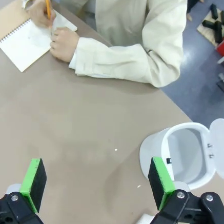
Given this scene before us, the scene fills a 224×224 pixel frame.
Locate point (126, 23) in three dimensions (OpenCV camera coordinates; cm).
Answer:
(4.4, -27.7, 53.7)

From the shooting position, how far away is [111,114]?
1.544 feet

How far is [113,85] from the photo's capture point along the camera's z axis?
491 millimetres

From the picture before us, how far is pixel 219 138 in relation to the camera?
30.8cm

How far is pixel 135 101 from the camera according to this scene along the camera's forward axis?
19.31 inches

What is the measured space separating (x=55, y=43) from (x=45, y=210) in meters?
0.412

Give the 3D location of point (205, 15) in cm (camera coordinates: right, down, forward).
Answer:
(118.3, -124.1, 193.7)

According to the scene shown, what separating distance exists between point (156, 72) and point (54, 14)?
347mm

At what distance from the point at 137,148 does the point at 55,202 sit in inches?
9.59

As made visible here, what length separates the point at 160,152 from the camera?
333 millimetres

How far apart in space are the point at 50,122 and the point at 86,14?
458mm

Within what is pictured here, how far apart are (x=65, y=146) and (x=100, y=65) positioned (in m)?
0.212

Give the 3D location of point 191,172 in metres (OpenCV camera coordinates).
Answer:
(0.190, 0.144, 0.403)

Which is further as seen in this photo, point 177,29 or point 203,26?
point 203,26

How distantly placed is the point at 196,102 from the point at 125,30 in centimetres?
124.7

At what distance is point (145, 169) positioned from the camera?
422mm

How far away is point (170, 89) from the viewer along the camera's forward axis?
61.16 inches

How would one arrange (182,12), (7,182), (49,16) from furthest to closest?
(49,16), (182,12), (7,182)

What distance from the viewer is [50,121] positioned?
441 mm

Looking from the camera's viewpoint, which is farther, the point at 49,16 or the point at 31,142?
the point at 49,16

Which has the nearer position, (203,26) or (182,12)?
(182,12)

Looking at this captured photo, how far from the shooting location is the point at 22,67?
18.12 inches

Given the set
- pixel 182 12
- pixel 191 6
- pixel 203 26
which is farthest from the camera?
pixel 203 26
